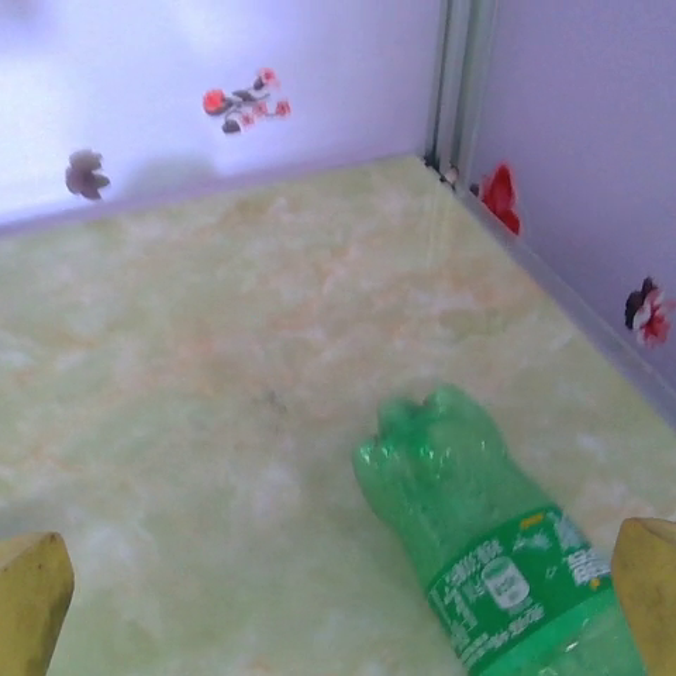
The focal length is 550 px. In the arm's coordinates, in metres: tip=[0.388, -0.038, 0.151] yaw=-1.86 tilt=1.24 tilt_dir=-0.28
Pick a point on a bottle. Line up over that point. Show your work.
Bottle: pixel (516, 585)
Spot straight below the gripper: below the picture
Gap right in the picture ~ 0.053 m
Gap up in the picture ~ 0.028 m
Picture right, in the arm's axes = (cos(yaw), sin(yaw)) = (cos(-1.86), sin(-1.86)) = (-0.285, -0.958)
Picture up, in the arm's axes = (-sin(yaw), cos(yaw)) = (0.958, -0.285)
Move = gap right * picture right + gap up * picture up = 0.053 * (-0.285, -0.958) + 0.028 * (0.958, -0.285) = (0.012, -0.059) m
Target = tip + move = (0.388, -0.038) + (0.012, -0.059) = (0.400, -0.097) m
Length of the move = sqrt(0.012**2 + (-0.059)**2) = 0.060 m
Lined up already (within 0.02 m)? 0.060 >= 0.02, so no
